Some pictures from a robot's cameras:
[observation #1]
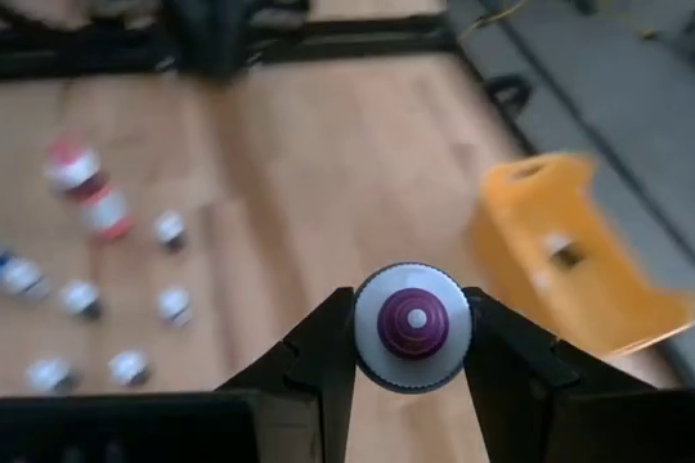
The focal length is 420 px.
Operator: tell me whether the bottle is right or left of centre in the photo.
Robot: left
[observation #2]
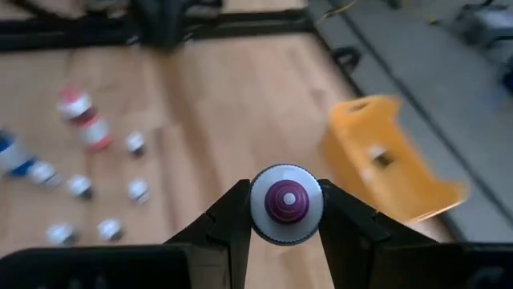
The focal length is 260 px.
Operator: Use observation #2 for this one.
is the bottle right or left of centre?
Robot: left
